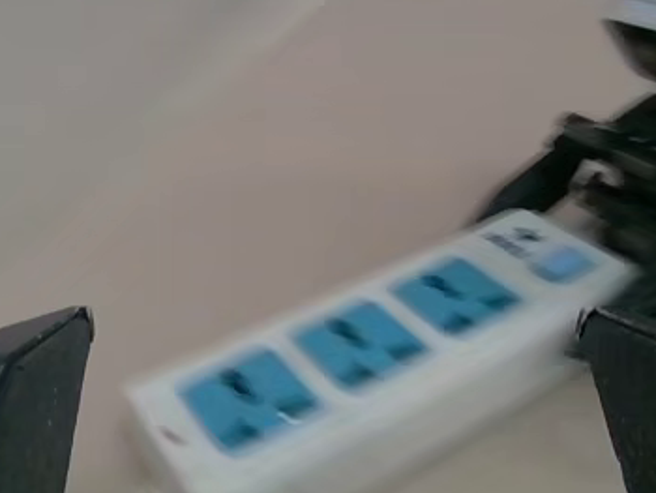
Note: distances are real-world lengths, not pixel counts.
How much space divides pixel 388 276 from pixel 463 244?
0.04 meters

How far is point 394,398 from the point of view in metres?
0.23

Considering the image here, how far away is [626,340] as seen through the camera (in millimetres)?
94

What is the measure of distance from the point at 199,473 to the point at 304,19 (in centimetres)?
51.4

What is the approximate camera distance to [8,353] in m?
0.07

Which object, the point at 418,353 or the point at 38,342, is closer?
the point at 38,342

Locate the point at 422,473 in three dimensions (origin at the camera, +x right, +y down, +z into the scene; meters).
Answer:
(0.031, 0.076, 0.244)

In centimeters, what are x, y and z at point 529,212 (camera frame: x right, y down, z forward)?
(8.4, -1.4, 31.4)

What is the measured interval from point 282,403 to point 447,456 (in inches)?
2.44

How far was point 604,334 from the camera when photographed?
0.10 meters

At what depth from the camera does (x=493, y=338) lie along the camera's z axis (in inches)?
10.00

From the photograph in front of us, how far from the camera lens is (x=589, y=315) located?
0.10 meters

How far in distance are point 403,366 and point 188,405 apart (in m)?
0.07

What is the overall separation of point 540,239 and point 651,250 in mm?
40

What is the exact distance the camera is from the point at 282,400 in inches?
9.12

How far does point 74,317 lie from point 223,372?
15.4 cm

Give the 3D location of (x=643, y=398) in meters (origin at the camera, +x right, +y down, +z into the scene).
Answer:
(0.038, 0.018, 0.090)

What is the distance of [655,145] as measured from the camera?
296mm

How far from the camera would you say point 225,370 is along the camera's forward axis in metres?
0.24
